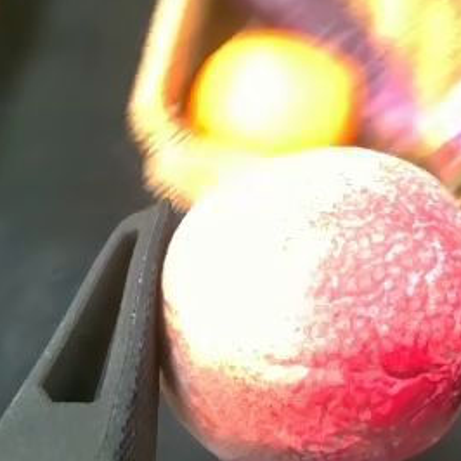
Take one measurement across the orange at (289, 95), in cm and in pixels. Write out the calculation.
Physical size ~ 7.2 cm
Opposite edges: (195, 83), (357, 104)
Size in the image = sqrt((357 - 195)**2 + (104 - 83)**2) = 163 px
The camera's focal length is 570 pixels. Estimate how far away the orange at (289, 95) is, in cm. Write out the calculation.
Distance from the camera = focal length * physical size / size in the image = 570 * 7.2 / 163 = 25.2 cm
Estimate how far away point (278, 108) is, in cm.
23.8
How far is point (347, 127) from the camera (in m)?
0.253
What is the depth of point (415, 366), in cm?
9.4
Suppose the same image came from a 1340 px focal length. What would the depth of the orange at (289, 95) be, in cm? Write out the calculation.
Distance from the camera = focal length * physical size / size in the image = 1340 * 7.2 / 163 = 59.2 cm
